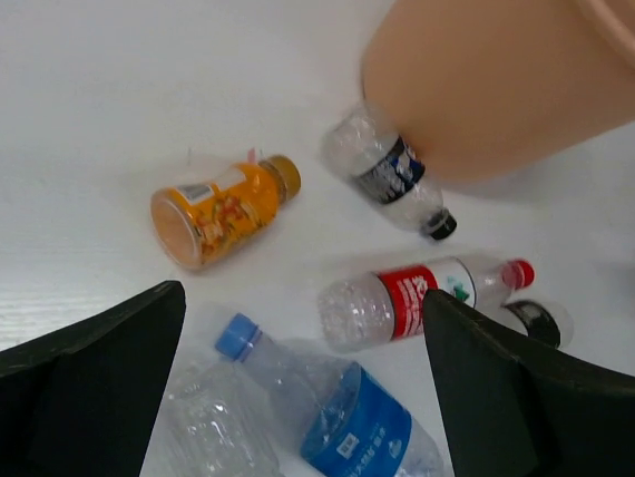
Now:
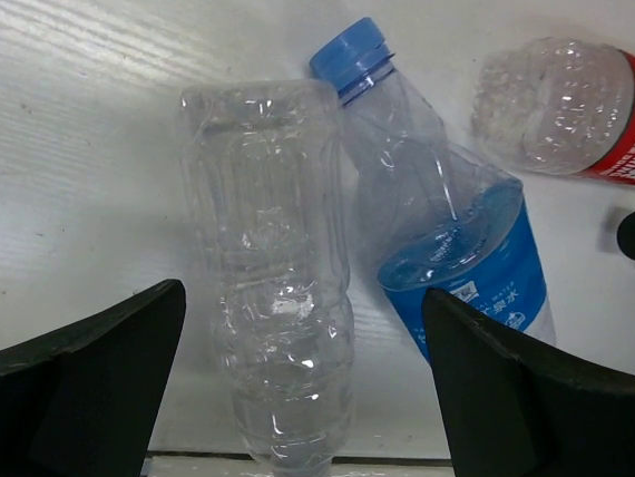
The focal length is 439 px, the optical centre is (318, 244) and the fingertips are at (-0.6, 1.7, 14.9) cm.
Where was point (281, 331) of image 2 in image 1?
out of view
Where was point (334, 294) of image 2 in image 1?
out of view
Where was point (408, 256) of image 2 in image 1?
[311, 433]
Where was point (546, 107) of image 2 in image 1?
[349, 318]
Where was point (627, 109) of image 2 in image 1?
[390, 304]
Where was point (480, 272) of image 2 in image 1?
[352, 425]
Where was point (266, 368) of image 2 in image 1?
out of view
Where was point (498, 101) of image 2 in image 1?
[331, 317]
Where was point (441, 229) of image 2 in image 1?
[321, 411]
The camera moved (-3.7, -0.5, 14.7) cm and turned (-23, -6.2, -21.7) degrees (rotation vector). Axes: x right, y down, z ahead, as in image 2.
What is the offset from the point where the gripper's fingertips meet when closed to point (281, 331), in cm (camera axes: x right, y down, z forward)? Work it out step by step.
Match in image 1: out of view, so can't triangulate
Depth by eye: about 21.9 cm
Right of the camera = (x - centre x) * depth / focal length = (281 - 318) * 21.9 / 439 = -1.8 cm
Down from the camera = (y - centre y) * depth / focal length = (331 - 244) * 21.9 / 439 = 4.3 cm
Offset = (right, down, depth) - fingertips = (-1.8, 4.3, 21.9) - (-0.6, 1.7, 14.9) = (-1.2, 2.6, 7.0) cm
Between the fingers? no
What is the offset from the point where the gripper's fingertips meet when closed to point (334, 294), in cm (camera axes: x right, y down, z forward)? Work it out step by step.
Match in image 1: out of view, so can't triangulate
Depth by eye: about 23.4 cm
Right of the camera = (x - centre x) * depth / focal length = (334 - 318) * 23.4 / 439 = 0.9 cm
Down from the camera = (y - centre y) * depth / focal length = (294 - 244) * 23.4 / 439 = 2.7 cm
Offset = (right, down, depth) - fingertips = (0.9, 2.7, 23.4) - (-0.6, 1.7, 14.9) = (1.5, 1.0, 8.5) cm
Between the fingers? no
